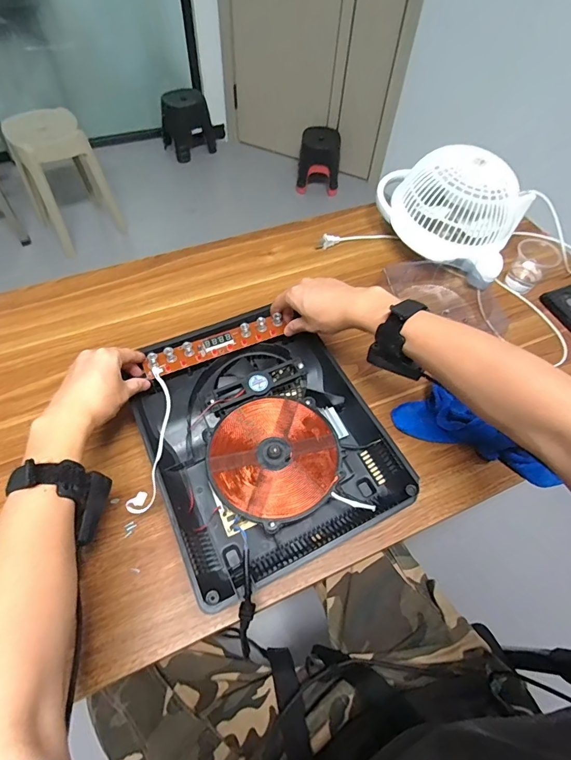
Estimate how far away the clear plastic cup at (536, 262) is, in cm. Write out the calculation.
Endpoints: (506, 284), (555, 243)
Real size ~ 11.4 cm
Size in pixels = sqrt((555 - 506)**2 + (284 - 243)**2) = 64 px
Focal length ~ 410 px
Depth = focal length * real size / size in pixels = 410 * 11.4 / 64 = 73.0 cm
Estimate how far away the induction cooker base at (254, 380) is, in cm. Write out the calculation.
Endpoints: (185, 334), (311, 561)
Real size ~ 33.5 cm
Size in pixels = sqrt((311 - 185)**2 + (561 - 334)**2) = 260 px
Depth = focal length * real size / size in pixels = 410 * 33.5 / 260 = 52.8 cm
